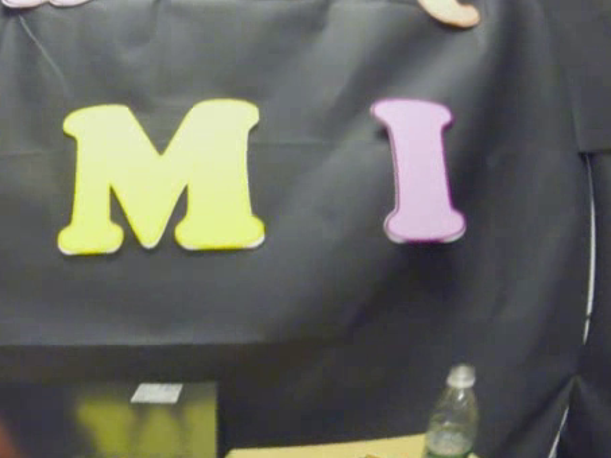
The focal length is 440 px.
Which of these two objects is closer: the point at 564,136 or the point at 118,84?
the point at 118,84

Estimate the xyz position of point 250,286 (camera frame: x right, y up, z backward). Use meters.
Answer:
(-0.089, -0.105, -0.693)

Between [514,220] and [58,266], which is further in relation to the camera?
[514,220]

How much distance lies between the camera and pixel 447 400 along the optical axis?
1.530 ft

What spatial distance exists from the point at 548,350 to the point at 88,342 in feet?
3.03

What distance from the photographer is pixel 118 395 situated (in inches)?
16.24

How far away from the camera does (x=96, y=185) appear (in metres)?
0.67

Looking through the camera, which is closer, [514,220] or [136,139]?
[136,139]

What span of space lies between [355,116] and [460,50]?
0.33 m

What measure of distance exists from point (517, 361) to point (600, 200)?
0.46 m

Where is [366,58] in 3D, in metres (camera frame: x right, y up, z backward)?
(0.126, 0.375, -0.772)

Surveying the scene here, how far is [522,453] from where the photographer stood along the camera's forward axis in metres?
0.79

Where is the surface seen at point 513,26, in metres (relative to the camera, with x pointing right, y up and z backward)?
(0.524, 0.584, -0.857)

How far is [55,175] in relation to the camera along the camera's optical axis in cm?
64.7

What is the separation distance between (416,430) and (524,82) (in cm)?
87.5

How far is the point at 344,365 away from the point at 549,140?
0.71m

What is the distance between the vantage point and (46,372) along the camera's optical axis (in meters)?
0.60

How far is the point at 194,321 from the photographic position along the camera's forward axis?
668 millimetres

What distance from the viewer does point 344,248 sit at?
0.72 meters

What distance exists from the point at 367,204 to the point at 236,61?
1.224 ft

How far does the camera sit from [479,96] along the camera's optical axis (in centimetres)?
80.1
